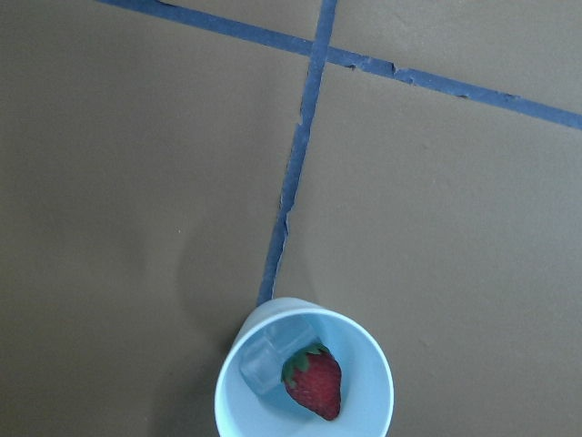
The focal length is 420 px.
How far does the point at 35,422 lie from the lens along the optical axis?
245 mm

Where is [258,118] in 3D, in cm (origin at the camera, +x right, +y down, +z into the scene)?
(-2.0, -6.2, 25.9)

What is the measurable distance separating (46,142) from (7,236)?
0.058 meters

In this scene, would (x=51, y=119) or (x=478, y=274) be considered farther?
(x=478, y=274)

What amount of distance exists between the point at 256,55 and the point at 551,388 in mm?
291

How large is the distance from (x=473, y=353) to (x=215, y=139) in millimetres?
214

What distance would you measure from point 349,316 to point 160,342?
0.116m

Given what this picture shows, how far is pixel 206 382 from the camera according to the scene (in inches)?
10.10

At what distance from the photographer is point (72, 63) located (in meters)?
0.246

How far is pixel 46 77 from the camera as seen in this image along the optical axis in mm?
244

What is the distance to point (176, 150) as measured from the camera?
25.3cm

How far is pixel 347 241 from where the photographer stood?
266 millimetres

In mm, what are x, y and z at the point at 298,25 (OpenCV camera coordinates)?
(4, -120, 261)

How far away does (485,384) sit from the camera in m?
0.278

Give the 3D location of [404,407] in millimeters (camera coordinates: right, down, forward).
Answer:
(72, 120, 271)

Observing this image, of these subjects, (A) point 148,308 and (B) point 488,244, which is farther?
(B) point 488,244

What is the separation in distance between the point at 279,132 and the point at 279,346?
0.130m

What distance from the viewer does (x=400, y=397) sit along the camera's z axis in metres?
0.271

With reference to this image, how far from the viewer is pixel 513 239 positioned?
0.279m

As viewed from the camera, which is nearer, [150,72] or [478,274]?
[150,72]

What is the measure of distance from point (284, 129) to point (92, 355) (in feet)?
0.579
